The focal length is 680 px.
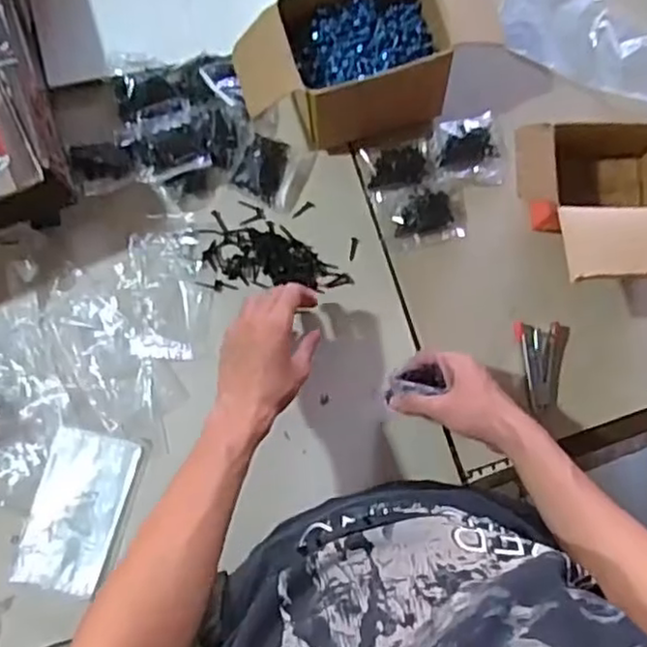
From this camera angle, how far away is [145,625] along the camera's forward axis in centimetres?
38.1

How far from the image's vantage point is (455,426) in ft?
1.914

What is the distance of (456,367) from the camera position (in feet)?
1.980

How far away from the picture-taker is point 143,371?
2.220 feet

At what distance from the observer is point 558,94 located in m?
0.735

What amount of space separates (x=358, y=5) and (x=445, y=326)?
12.71 inches

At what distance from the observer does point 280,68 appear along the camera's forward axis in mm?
652

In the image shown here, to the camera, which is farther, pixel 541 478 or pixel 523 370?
pixel 523 370

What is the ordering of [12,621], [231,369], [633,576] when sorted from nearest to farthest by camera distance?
[633,576], [231,369], [12,621]

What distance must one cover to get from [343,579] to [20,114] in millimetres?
485

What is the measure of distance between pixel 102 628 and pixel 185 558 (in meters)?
0.068

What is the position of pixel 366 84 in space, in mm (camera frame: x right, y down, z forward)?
(43, -228, 669)

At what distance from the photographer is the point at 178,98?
0.705m

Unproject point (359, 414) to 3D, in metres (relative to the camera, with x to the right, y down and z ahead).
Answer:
(0.037, 0.093, 0.679)

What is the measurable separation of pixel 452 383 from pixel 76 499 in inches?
14.84

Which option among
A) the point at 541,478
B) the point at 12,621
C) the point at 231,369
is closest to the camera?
the point at 541,478

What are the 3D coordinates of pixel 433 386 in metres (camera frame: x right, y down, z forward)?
(0.104, 0.059, 0.625)

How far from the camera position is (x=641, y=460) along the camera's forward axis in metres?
1.411

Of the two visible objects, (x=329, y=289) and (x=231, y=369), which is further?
(x=329, y=289)

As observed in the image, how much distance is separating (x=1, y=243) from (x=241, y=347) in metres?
0.292

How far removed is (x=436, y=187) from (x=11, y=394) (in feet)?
1.534

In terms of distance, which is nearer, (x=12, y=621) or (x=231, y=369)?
(x=231, y=369)

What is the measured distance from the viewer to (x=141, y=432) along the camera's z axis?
67.1 cm
